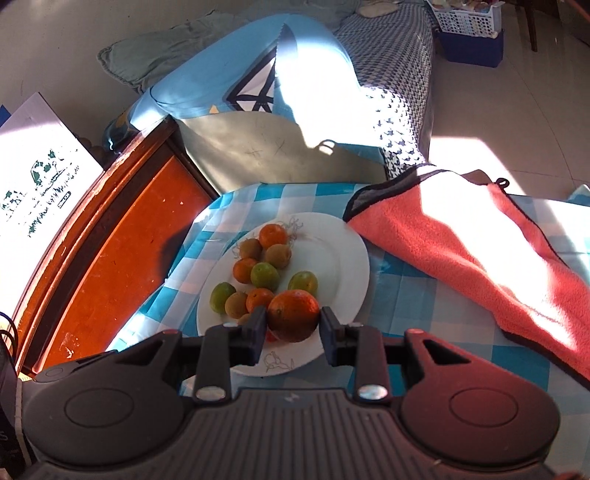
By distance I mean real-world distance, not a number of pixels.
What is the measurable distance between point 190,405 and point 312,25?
0.32 metres

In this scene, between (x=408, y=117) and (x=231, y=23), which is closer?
(x=408, y=117)

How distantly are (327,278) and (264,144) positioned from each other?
0.706 feet

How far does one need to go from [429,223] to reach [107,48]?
2.880ft

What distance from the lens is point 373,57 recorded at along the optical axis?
51.4 cm

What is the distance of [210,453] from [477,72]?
164.3 cm

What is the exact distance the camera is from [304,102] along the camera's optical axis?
0.933 feet

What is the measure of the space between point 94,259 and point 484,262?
46.4 cm

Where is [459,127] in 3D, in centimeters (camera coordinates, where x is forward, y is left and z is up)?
(78.3, -60.5, 43.7)

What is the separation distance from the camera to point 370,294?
242mm

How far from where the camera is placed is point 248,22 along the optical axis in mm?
735

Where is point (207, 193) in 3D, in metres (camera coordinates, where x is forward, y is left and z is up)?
(0.499, 0.160, 0.105)

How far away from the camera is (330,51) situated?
0.24 m

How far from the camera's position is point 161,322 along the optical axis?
0.35 meters

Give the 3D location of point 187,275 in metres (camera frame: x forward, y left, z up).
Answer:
(0.392, 0.156, -0.040)

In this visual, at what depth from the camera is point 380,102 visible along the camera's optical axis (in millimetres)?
353

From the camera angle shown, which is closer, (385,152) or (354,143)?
(354,143)

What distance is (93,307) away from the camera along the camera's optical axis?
1.058ft

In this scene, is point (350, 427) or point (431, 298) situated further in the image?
point (431, 298)

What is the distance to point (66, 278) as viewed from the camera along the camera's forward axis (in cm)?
28.4

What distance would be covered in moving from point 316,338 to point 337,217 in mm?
156

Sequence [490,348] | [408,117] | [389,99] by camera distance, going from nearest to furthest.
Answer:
[490,348]
[389,99]
[408,117]

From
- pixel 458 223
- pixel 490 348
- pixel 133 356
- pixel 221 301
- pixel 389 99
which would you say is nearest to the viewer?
pixel 133 356
